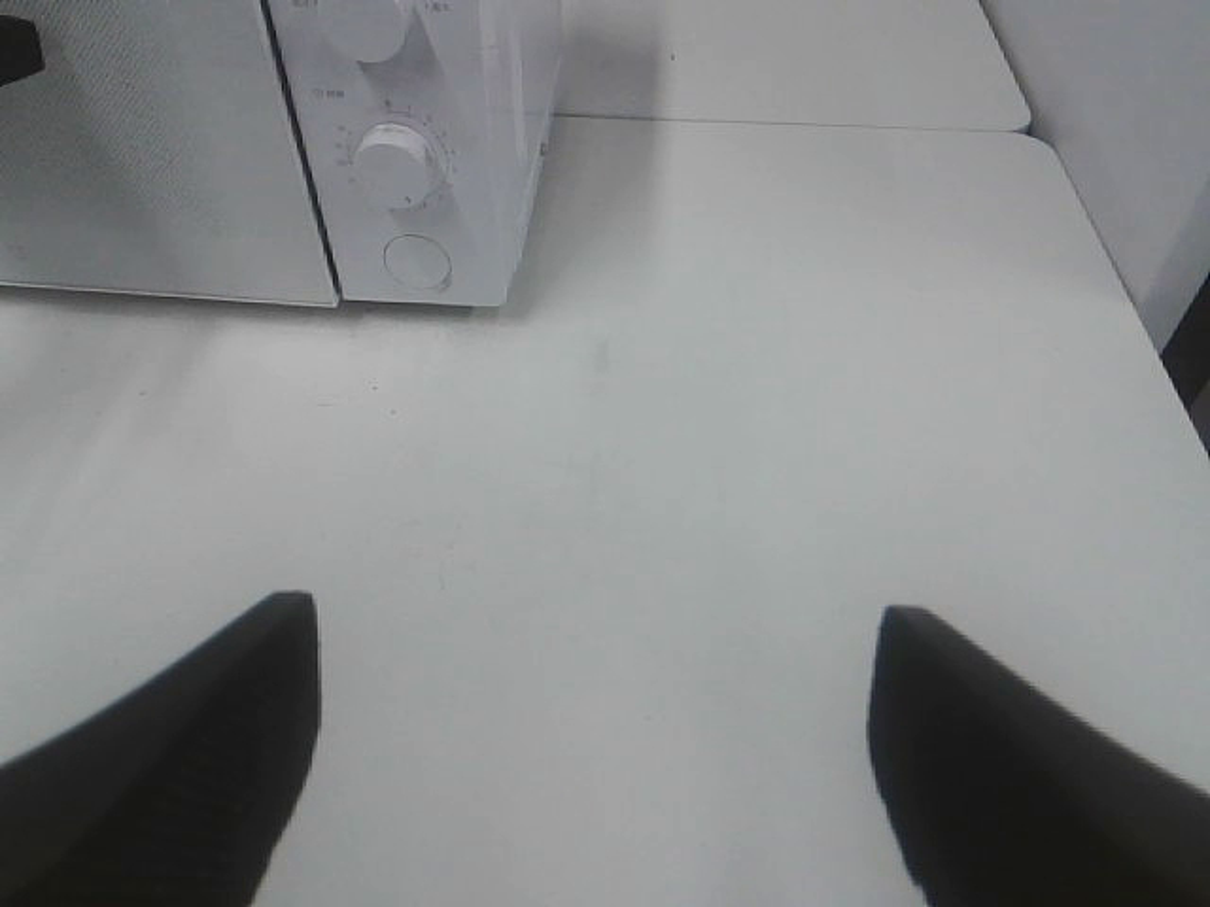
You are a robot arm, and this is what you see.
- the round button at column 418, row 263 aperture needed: 1.3 inches
